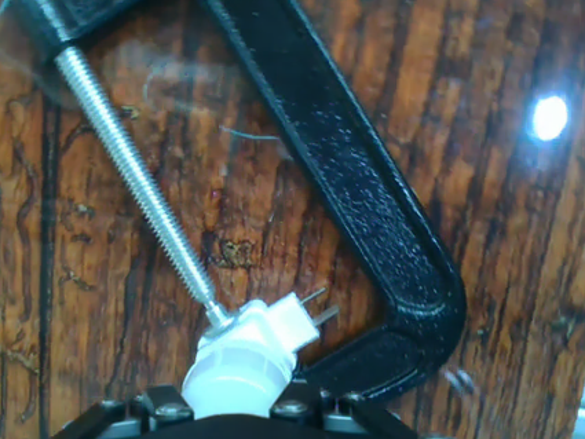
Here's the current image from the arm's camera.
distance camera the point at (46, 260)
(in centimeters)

roughly 36.3 centimeters

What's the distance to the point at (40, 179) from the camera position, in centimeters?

roughly 35.8 centimeters

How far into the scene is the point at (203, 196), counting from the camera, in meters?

roughly 0.357 meters

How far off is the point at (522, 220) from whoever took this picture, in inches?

roughly 13.9 inches

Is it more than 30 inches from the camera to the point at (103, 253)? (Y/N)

N

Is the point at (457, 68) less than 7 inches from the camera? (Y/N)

N

